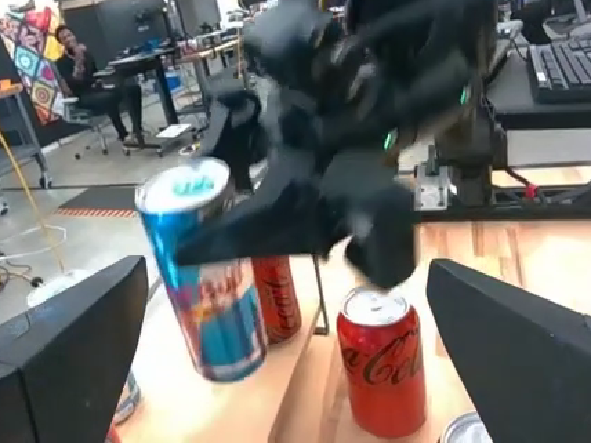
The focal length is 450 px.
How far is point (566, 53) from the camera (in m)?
1.024
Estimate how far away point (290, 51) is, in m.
0.210
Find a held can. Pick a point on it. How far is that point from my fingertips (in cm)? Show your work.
Where the fingertips would meet: pixel (289, 276), depth ≈ 11.0 cm
Held can: pixel (383, 359), depth ≈ 33.7 cm
Ahead = object depth - fingertip depth = 33.7 - 11.0 = 22.7 cm
Right of the fingertips ≈ 9.2 cm
Down from the fingertips ≈ 10.3 cm
Distance = √(ahead² + right² + down²) = √(22.7² + 9.2² + 10.3²) = 26.6 cm
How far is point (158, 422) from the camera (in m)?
0.390
